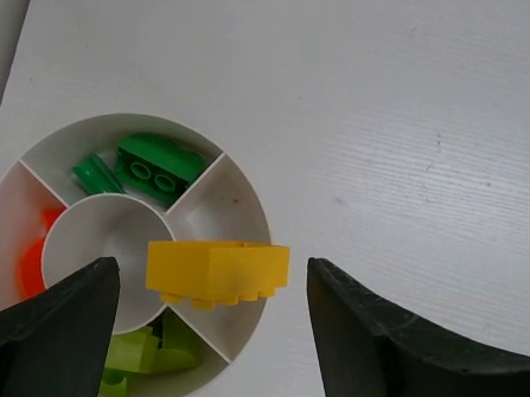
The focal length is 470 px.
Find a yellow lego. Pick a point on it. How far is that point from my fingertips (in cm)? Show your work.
Where the fingertips would meet: at (209, 266), depth ≈ 14.9 cm
Yellow lego: at (209, 274), depth ≈ 17.0 cm
Forward = object depth - fingertip depth = 17.0 - 14.9 = 2.1 cm
Right of the fingertips ≈ -0.1 cm
Down from the fingertips ≈ 0.5 cm
Straight-line distance = √(forward² + right² + down²) = √(2.1² + (-0.1)² + 0.5²) = 2.2 cm
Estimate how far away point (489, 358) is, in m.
0.067
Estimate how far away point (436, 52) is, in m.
0.322
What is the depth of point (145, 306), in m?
0.216
